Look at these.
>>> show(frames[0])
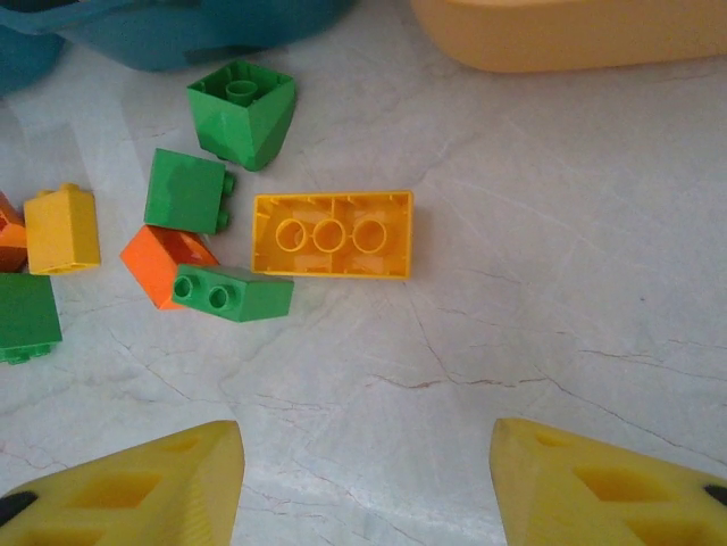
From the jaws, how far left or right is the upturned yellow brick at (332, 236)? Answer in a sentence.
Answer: The lateral shift required before the jaws line up with the upturned yellow brick at (332, 236) is 1.2cm left.
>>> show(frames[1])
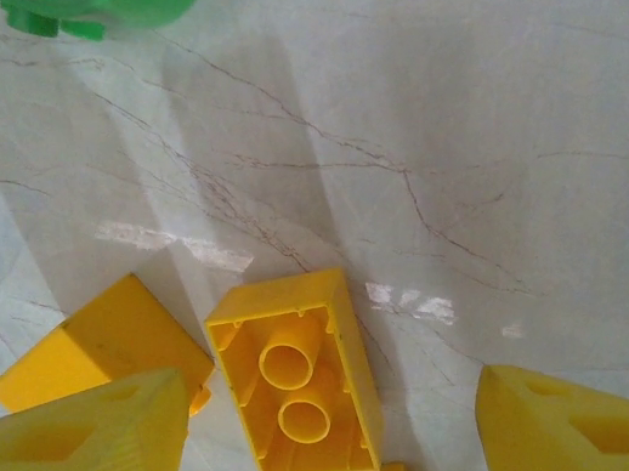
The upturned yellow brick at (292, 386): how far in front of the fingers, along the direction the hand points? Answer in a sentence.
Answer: To be level with the upturned yellow brick at (292, 386), the gripper must still advance 1.8cm.
